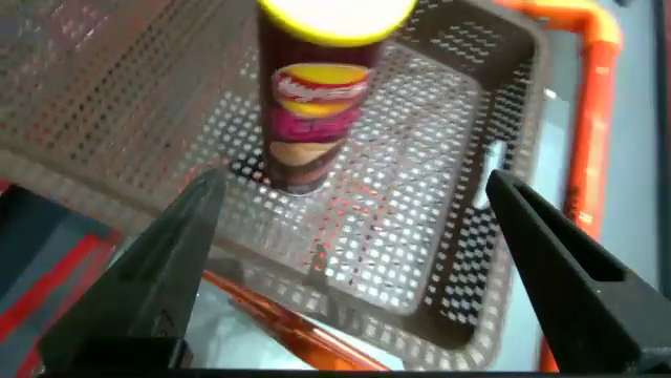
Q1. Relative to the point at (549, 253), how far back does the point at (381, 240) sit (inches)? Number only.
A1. 9

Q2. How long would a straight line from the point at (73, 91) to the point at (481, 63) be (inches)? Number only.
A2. 17

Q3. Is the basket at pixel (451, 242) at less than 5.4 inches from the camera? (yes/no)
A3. No

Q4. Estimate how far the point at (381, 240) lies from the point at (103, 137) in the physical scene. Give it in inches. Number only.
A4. 11

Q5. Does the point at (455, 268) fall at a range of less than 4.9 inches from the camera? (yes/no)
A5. No

